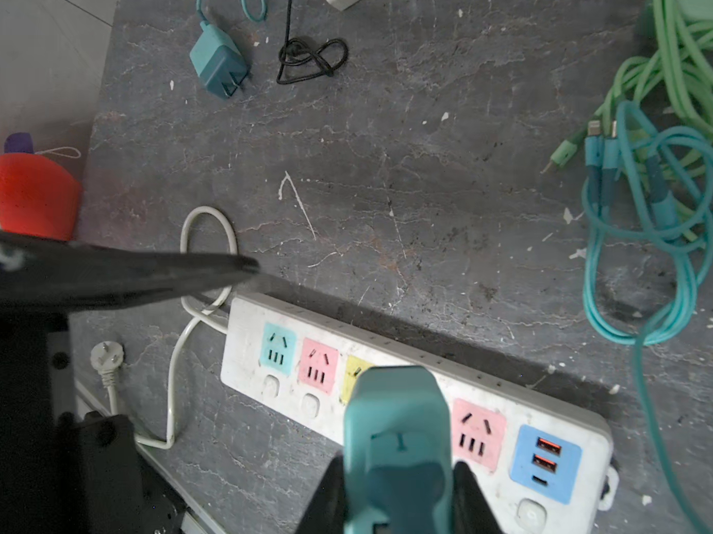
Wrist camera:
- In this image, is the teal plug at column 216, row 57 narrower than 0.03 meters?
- No
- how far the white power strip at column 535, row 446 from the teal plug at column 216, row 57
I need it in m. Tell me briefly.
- Approximately 0.398 meters.
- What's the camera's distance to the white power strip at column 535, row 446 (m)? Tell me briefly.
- 0.204 meters from the camera.
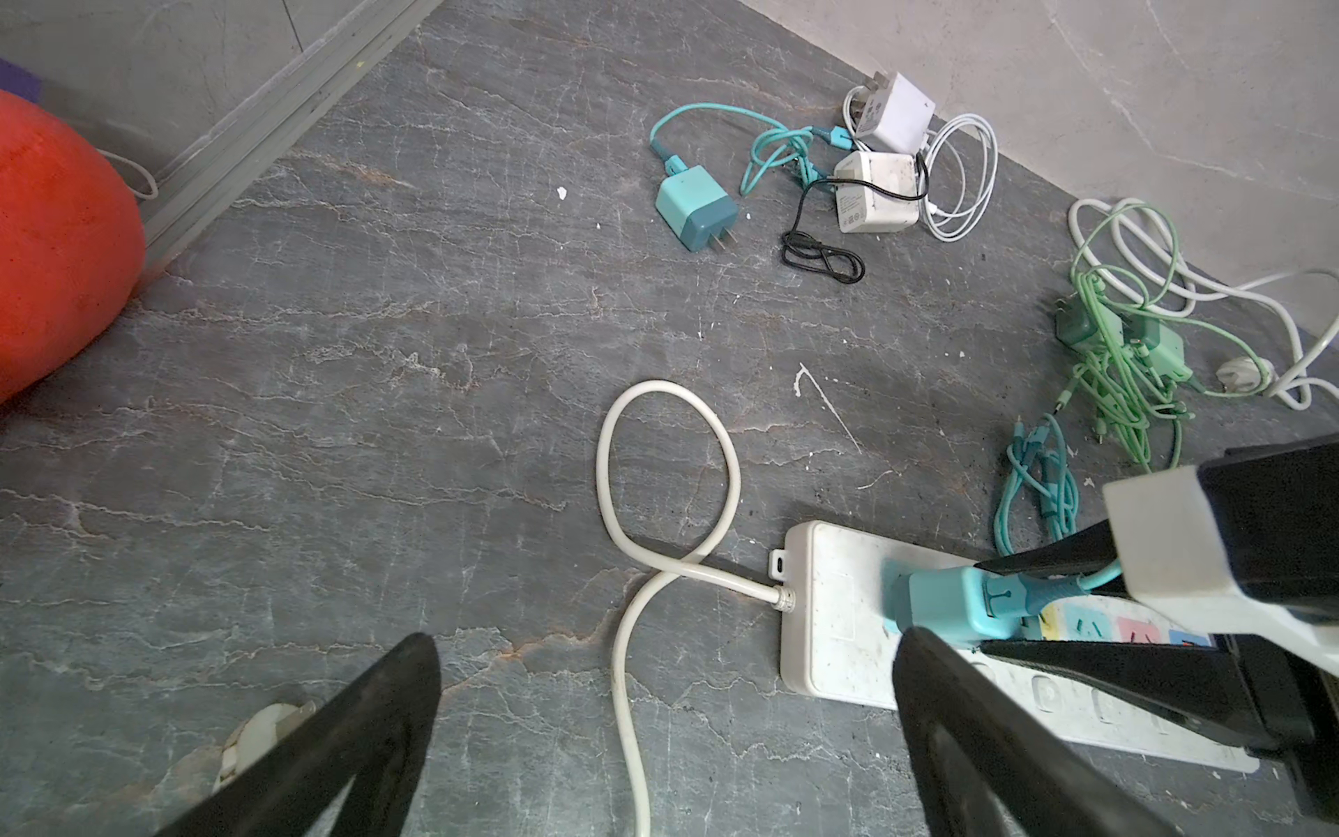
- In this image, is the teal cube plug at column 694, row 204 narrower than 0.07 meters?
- Yes
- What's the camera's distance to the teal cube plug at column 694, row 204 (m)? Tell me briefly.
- 0.320 meters from the camera.
